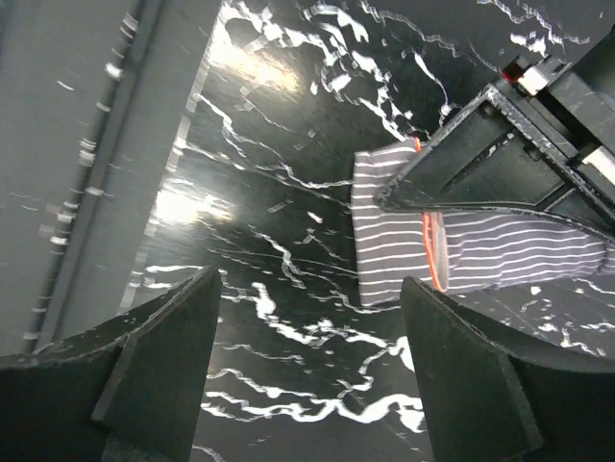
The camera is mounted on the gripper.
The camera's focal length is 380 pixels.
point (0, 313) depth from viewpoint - 207 millimeters
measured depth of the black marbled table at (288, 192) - 229 millimeters
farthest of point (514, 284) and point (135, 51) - Point (514, 284)
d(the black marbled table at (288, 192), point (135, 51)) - 116 millimeters
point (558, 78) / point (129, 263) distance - 230 millimeters
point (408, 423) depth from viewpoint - 255 millimeters
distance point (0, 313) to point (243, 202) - 148 millimeters
